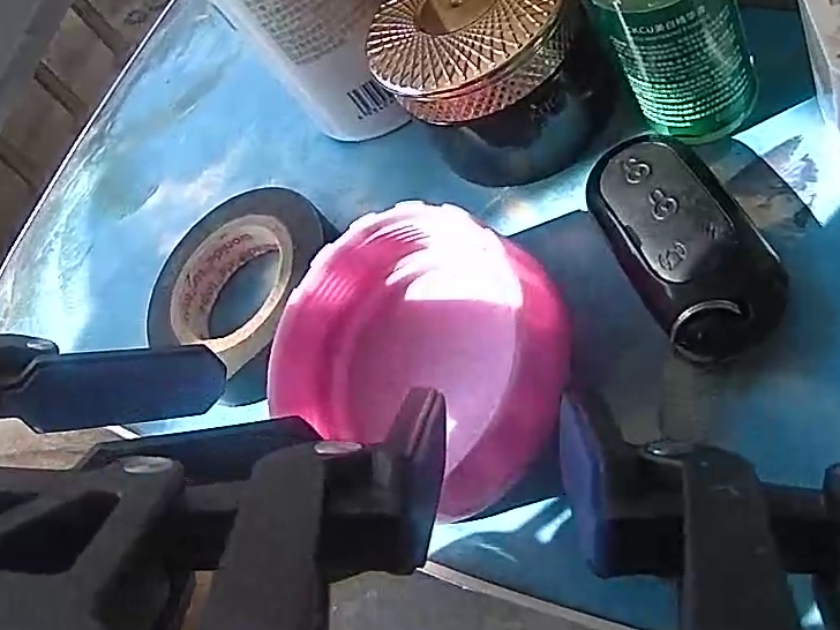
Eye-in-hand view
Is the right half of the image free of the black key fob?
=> No.
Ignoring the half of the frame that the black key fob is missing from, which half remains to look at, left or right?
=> Right.
